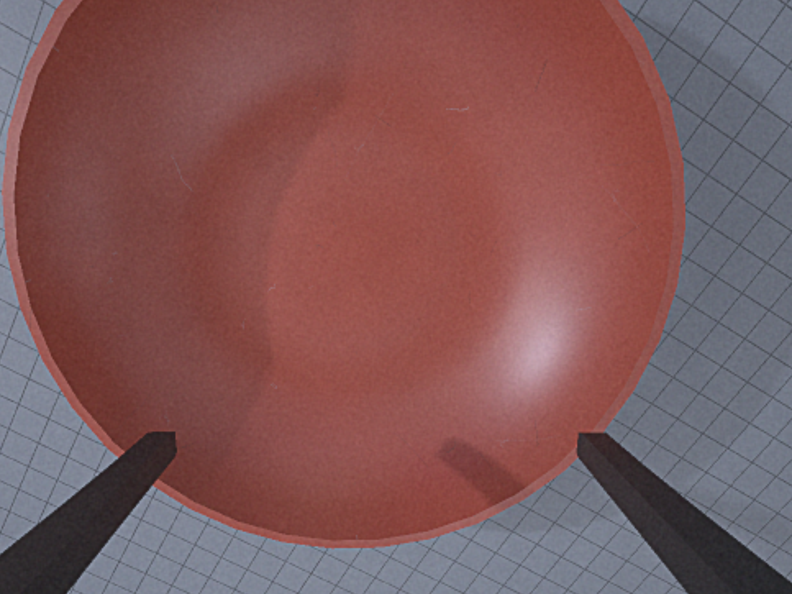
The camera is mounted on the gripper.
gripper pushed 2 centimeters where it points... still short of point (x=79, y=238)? Yes
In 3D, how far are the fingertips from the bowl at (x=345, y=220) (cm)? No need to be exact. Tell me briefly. Distance is 8 centimeters.
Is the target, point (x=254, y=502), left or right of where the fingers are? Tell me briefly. Confirmed: left.
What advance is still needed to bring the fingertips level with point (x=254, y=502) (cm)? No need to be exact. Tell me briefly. 3 centimeters along the approach axis.
